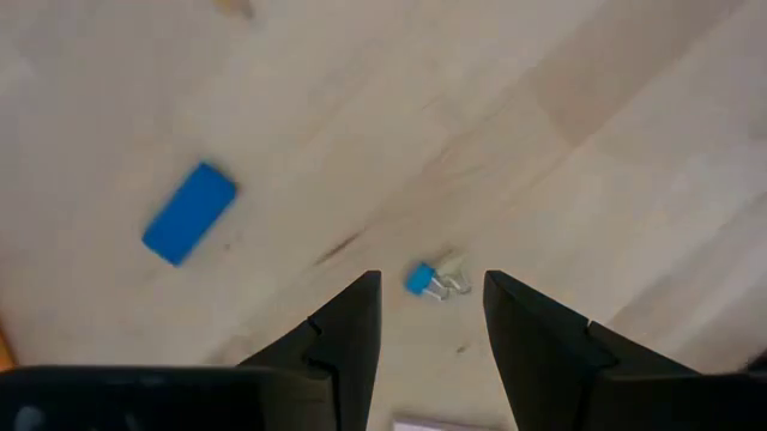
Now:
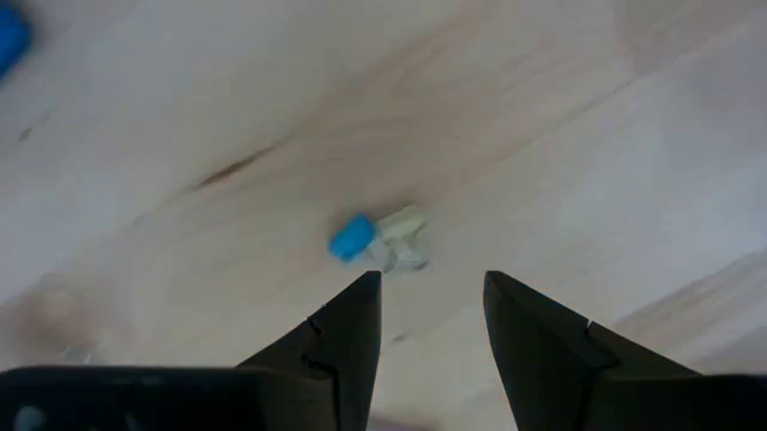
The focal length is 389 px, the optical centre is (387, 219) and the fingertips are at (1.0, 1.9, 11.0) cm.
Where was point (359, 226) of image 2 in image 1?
[423, 269]
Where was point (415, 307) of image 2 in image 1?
[468, 322]
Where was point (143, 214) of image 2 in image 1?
[287, 285]
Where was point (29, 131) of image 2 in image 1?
[229, 244]
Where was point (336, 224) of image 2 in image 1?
[408, 270]
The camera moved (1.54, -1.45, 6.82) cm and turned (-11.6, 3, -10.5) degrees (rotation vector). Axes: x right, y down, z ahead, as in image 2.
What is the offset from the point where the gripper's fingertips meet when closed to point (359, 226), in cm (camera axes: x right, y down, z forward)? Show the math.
In image 1: (423, 269)
Lens distortion: small
With the camera's turn undone = (423, 269) rotated by (11.6, -3, 10.5) degrees = (400, 194)
Shift in x = 400 - 359 = 41 px
Pixels from centre = 400 - 387 = 13 px
Depth = (focal length * move right - pixels from centre * move ahead) / shift = (389 * 1.54 - 13 * 6.82) / 41 = (599.06 - 88.66) / 41 = 510.4 / 41 = 12.4 cm
Right of the camera = (x - centre x) * depth / focal length = (359 - 387) * 12.4 / 389 = -0.9 cm
Down from the camera = (y - centre y) * depth / focal length = (226 - 219) * 12.4 / 389 = 0.2 cm
Offset = (right, down, depth) - fingertips = (-0.9, 0.2, 12.4) - (1.0, 1.9, 11.0) = (-1.9, -1.7, 1.4) cm
Between the fingers? no
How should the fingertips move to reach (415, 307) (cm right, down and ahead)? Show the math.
In image 1: (468, 322)
Lens distortion: small
With the camera's turn undone = (468, 322) rotated by (11.6, -3, 10.5) degrees = (432, 251)
Shift in y = 251 - 307 = -56 px
Pixels from centre = 251 - 219 = 32 px
Depth = (focal length * move down - pixels from centre * move ahead) / shift = (389 * (-1.45) - 32 * 6.82) / (-56) = (-564.05 - 218.24) / (-56) = -782.29 / (-56) = 14.0 cm
Right of the camera = (x - centre x) * depth / focal length = (415 - 387) * 14.0 / 389 = 1.0 cm
Down from the camera = (y - centre y) * depth / focal length = (307 - 219) * 14.0 / 389 = 3.2 cm
Offset = (right, down, depth) - fingertips = (1.0, 3.2, 14.0) - (1.0, 1.9, 11.0) = (0.0, 1.3, 3.0) cm
Between the fingers? no
